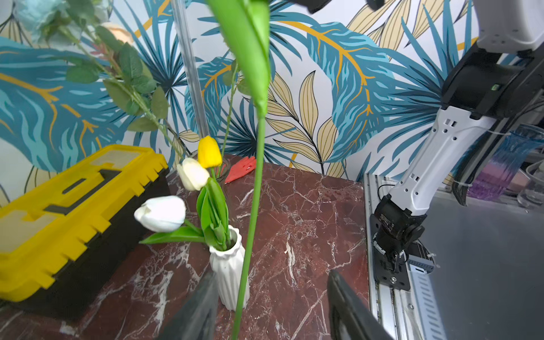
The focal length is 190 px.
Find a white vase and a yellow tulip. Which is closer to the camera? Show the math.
White vase: at (225, 261), depth ≈ 30.0 cm
Yellow tulip: at (210, 159), depth ≈ 27.0 cm
Depths: 27.0 < 30.0
Answer: yellow tulip
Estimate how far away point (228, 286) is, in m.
0.33
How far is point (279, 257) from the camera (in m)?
0.48
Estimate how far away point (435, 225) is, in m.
0.56
